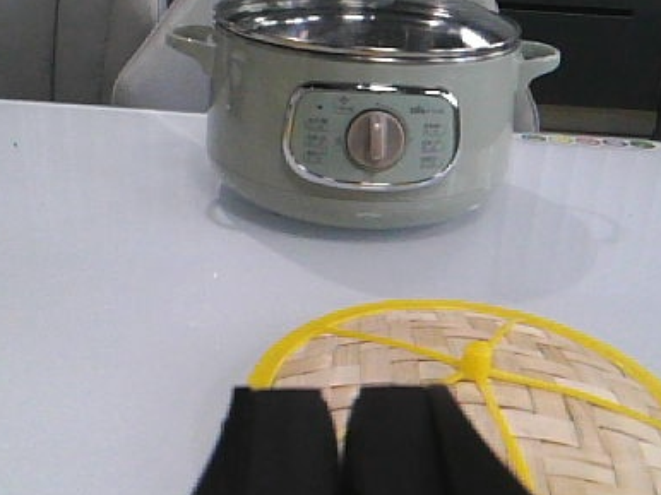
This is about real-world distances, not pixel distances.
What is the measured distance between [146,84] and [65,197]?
1.011 ft

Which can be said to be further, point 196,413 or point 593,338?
point 593,338

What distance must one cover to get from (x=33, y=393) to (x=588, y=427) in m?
0.27

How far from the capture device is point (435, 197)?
1.958ft

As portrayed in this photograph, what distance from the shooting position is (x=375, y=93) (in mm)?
554

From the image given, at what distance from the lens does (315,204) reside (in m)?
0.59

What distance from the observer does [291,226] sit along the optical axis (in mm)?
635

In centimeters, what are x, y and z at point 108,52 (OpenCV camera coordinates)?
(-37.1, -32.6, 140.5)

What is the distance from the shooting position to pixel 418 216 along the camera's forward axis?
23.76 inches

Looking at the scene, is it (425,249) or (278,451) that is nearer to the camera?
(278,451)

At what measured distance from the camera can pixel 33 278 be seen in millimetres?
539

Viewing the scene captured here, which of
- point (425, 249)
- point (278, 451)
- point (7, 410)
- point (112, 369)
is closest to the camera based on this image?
point (278, 451)

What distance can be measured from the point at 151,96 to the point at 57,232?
367 mm

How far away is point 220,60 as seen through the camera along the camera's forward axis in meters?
0.61

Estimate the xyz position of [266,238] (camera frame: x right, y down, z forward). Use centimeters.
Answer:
(-4.7, -0.6, 61.3)

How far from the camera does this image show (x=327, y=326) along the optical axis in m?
0.47

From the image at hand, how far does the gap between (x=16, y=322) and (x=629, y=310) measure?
1.246 feet

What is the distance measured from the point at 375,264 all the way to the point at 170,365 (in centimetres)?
18.0

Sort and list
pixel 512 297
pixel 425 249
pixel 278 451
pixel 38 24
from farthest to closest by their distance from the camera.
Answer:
pixel 38 24, pixel 425 249, pixel 512 297, pixel 278 451

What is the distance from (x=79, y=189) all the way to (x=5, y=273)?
0.15 metres

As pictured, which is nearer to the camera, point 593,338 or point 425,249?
point 593,338

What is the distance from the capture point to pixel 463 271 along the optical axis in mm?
586

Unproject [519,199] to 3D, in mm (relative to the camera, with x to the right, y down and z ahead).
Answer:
(161, -41, 716)
